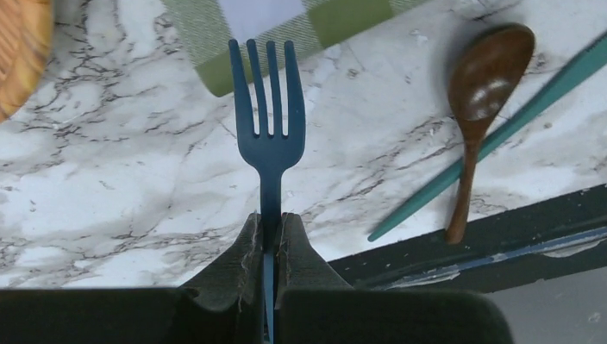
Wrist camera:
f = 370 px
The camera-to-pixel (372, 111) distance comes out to 17.9 cm.
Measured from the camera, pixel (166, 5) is 12.3 cm away.
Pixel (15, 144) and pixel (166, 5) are 12.0 cm apart.
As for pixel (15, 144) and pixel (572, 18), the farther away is pixel (15, 144).
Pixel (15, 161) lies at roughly 18.8 cm from the camera.
